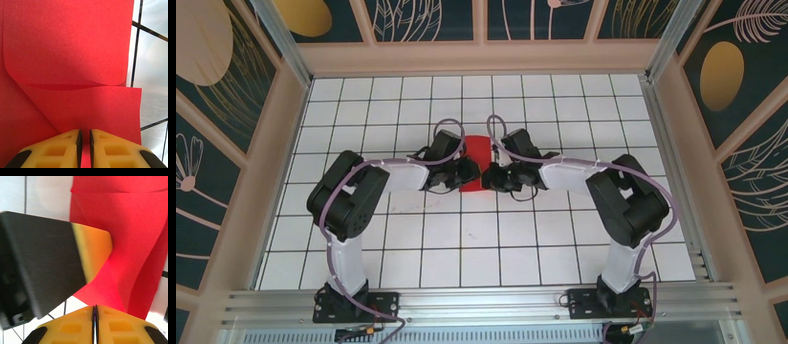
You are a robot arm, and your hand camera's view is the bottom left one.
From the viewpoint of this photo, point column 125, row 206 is 10.1 cm away.
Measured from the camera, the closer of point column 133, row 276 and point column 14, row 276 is point column 14, row 276.
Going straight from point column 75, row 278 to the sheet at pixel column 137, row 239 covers 5.4 cm.
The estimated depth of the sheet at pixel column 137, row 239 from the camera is 9.7 cm.
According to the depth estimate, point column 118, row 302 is 11.3 cm from the camera.
